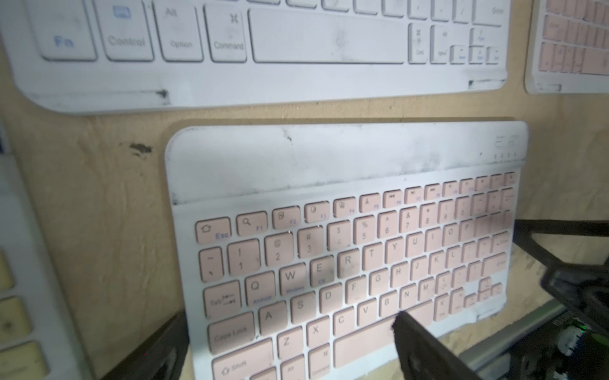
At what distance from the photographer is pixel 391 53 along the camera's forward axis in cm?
9.9

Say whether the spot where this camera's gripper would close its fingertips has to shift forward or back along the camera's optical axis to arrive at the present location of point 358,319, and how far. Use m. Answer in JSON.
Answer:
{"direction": "forward", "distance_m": 0.026}

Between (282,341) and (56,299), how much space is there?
90mm

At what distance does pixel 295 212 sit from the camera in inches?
3.80

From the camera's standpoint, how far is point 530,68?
13.5cm

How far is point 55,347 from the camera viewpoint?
0.075 meters

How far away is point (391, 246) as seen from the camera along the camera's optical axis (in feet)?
0.397

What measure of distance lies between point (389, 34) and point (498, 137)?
0.106 m

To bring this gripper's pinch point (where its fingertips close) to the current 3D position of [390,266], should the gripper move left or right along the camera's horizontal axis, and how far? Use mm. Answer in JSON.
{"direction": "right", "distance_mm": 56}

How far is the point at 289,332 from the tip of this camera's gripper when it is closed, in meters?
0.022

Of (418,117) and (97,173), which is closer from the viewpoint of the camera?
(97,173)

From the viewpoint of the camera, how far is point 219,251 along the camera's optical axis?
8.7 cm

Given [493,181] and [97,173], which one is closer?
[97,173]

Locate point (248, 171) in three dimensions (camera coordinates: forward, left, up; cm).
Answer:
(8.7, 1.9, 0.5)

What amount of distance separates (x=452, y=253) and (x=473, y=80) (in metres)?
0.101

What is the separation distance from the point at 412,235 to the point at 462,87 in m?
0.084

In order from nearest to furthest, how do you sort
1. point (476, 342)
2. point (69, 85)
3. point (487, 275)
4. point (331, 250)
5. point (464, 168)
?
point (69, 85)
point (331, 250)
point (464, 168)
point (487, 275)
point (476, 342)

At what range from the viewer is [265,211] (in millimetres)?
92

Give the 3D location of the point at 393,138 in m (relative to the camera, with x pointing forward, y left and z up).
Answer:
(0.110, -0.051, 0.022)

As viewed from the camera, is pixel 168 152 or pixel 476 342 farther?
pixel 476 342

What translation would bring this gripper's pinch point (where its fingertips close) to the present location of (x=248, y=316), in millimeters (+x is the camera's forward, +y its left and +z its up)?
(2, 21, -6)

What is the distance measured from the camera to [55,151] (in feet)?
0.218

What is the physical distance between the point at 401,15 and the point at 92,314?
17.0cm

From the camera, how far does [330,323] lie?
0.115 metres

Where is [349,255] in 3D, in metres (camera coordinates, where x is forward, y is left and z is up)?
(0.111, -0.029, -0.035)

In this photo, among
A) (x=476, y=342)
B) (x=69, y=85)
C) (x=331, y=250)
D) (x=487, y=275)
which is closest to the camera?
(x=69, y=85)

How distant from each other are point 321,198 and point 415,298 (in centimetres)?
9.8
